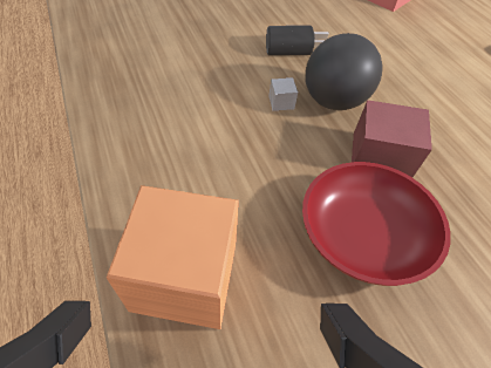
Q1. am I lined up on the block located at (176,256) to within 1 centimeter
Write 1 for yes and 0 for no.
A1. 0

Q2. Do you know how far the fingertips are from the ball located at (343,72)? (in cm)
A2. 19.7

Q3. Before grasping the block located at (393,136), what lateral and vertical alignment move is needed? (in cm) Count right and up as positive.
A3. (11.8, 7.9)

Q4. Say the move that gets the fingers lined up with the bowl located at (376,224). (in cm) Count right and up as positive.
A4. (10.6, 2.3)

